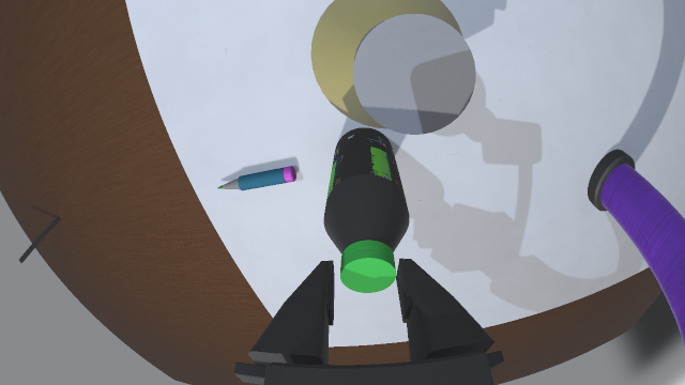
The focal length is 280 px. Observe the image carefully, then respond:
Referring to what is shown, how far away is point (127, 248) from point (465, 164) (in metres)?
2.280

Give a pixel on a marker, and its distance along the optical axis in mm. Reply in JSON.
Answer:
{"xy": [262, 179], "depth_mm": 269}

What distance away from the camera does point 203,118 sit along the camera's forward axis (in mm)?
249

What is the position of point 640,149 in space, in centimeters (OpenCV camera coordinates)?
(43.0, -6.3, 22.5)

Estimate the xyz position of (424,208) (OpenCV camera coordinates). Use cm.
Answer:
(9.1, 1.7, 29.7)

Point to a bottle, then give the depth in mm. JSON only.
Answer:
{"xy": [366, 210], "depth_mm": 156}

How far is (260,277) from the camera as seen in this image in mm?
380

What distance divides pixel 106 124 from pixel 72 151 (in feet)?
1.680

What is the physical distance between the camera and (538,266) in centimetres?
35.1

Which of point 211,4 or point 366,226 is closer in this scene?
point 366,226

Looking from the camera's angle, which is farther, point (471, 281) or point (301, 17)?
point (471, 281)

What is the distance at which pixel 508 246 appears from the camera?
12.85 inches

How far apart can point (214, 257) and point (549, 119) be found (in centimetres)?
175.0

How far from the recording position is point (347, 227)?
156 millimetres

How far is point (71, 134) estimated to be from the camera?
1.109m

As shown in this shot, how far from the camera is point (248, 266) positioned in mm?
369

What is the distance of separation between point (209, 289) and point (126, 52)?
5.338ft

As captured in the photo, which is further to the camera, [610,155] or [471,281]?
[471,281]

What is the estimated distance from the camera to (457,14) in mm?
186
